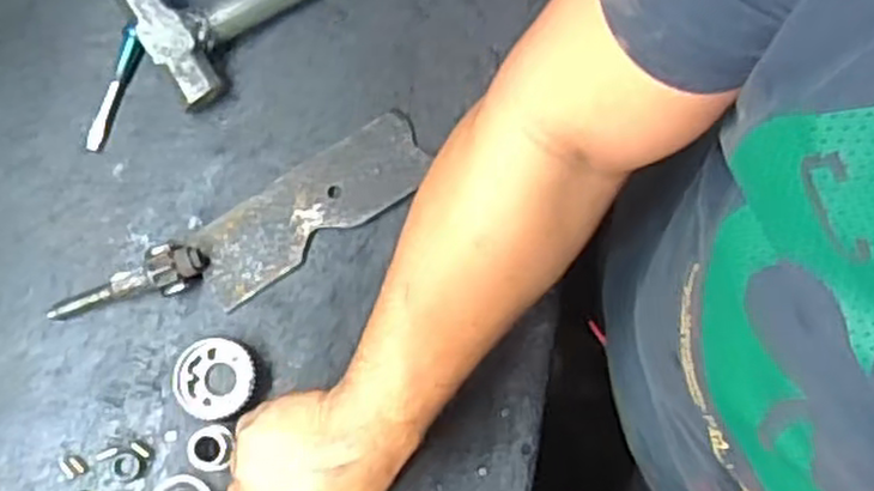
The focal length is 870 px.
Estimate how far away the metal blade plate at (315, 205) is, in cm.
69.4
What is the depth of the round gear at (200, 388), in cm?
65.1
